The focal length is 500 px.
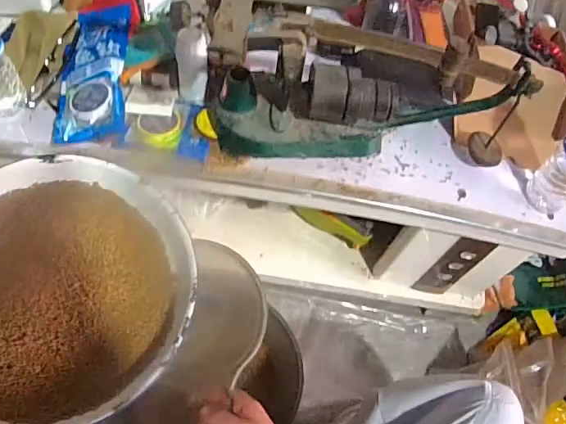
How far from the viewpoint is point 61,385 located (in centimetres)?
36.4

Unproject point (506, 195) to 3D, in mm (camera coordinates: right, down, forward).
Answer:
(333, -32, 689)

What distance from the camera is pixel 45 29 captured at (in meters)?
0.647

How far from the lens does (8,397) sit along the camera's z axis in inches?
13.64

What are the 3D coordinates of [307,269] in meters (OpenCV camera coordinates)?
(0.048, 0.108, 0.964)

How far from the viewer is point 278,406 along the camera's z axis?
2.713 ft

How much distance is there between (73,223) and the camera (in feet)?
1.426

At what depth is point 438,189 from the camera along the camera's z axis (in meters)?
0.677

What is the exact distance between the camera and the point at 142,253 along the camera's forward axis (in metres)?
0.438

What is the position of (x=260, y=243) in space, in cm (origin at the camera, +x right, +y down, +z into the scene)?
(-4.3, 5.9, 96.1)

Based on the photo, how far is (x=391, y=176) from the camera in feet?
2.210

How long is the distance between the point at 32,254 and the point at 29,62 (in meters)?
0.381

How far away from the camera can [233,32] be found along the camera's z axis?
1.505ft
